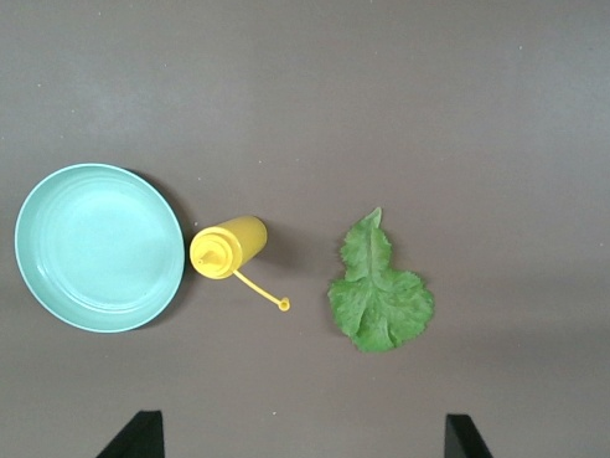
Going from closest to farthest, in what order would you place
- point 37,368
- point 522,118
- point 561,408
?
point 522,118 → point 561,408 → point 37,368

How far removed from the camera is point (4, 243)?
606 millimetres

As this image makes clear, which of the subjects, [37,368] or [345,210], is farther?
[37,368]

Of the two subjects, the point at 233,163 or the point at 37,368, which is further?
the point at 37,368

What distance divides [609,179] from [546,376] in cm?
24.5

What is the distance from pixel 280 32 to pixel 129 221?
27.7 cm

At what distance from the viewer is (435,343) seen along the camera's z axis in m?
0.566

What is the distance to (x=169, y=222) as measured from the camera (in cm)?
56.8

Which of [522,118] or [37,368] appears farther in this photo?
[37,368]

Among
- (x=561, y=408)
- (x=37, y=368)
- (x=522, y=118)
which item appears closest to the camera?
(x=522, y=118)

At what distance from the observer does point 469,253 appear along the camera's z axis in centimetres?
54.9

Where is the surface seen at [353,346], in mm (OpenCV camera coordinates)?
(60, 144, 578)

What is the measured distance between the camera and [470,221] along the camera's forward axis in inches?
21.43

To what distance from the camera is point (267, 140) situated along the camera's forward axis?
21.94 inches

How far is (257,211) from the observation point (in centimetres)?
56.9

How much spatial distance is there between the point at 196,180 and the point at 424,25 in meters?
0.309

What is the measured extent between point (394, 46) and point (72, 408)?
595 mm

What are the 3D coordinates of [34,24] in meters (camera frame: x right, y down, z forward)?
(-0.303, -0.229, 0.568)

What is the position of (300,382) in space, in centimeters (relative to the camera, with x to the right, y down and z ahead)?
(-0.5, 19.1, 59.1)

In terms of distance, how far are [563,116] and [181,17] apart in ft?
1.439

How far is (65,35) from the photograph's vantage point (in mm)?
566

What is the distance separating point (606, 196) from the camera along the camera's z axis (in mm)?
524

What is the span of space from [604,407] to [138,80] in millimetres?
679
